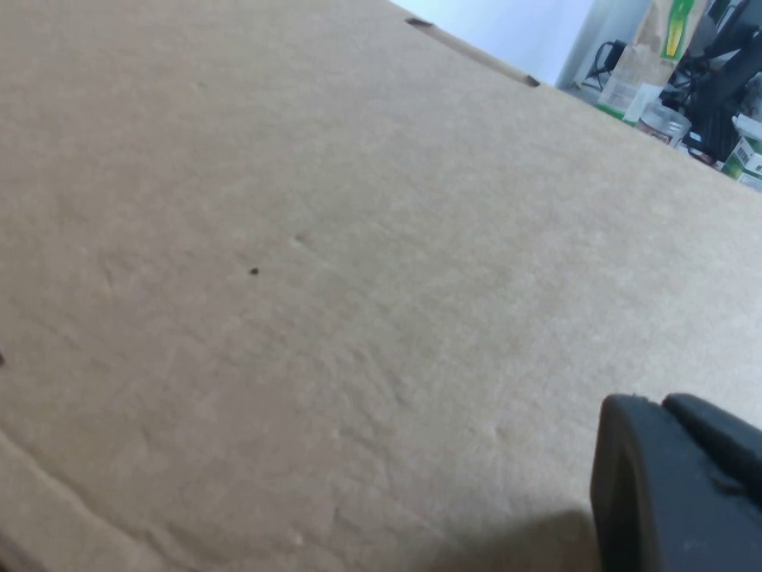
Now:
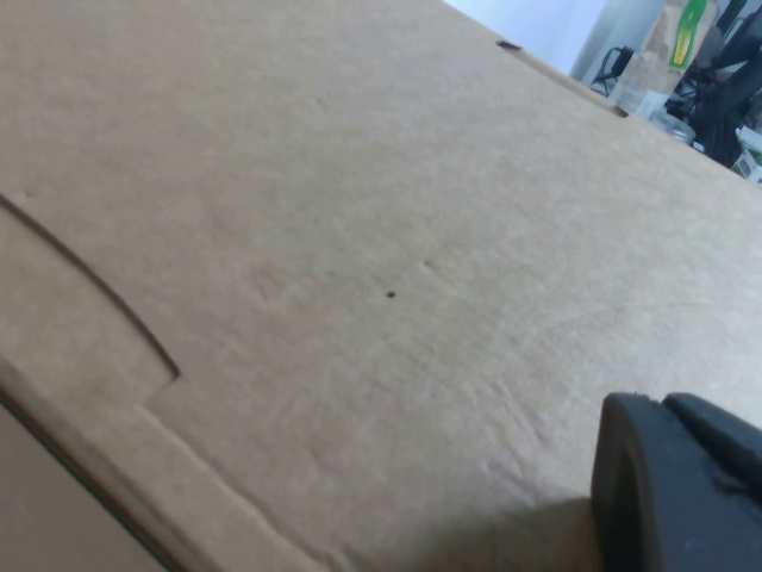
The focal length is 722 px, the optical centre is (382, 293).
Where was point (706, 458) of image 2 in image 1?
on the gripper
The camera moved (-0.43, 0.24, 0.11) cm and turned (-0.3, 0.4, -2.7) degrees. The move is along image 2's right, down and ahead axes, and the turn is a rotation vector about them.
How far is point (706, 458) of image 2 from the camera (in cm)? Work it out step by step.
In image 1: it moves with the camera, so can't triangulate
Depth ≈ 9.4 cm
